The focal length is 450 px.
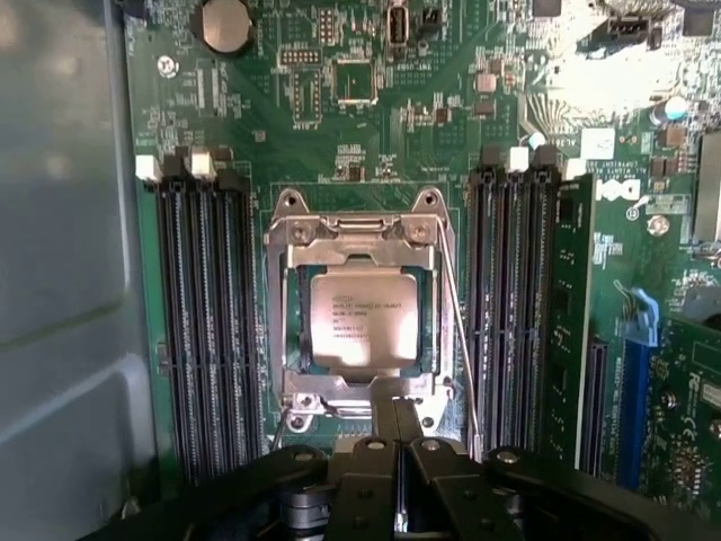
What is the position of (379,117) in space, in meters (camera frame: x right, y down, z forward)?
(0.008, -0.062, 0.174)

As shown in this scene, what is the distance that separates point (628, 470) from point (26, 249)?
0.237m

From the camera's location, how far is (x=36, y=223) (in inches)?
5.05

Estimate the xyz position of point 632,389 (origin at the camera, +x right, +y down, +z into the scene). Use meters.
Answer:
(0.113, 0.047, 0.183)

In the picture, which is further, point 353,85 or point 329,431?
point 329,431

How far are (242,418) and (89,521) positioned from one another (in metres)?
0.063

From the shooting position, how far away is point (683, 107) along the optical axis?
16.5 centimetres

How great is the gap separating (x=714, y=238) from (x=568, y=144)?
6.7 cm

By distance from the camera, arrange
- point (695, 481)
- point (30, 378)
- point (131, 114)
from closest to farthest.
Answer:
point (30, 378)
point (695, 481)
point (131, 114)

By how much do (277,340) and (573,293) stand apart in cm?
11.7

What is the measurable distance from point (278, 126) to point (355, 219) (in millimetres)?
48

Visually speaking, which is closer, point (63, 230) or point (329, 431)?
point (63, 230)

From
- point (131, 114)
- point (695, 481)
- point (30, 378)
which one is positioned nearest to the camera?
point (30, 378)

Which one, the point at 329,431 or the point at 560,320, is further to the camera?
the point at 329,431

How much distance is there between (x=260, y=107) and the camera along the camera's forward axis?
6.87 inches

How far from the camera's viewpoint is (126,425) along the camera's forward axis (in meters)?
0.178

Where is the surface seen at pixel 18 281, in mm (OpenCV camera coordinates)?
(-94, 2, 121)

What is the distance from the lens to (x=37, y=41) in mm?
129

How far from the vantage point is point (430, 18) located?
0.533 ft

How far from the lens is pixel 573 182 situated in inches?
6.19

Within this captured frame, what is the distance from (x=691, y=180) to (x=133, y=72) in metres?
0.227

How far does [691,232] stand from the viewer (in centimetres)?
18.0

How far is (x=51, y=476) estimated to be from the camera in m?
0.134
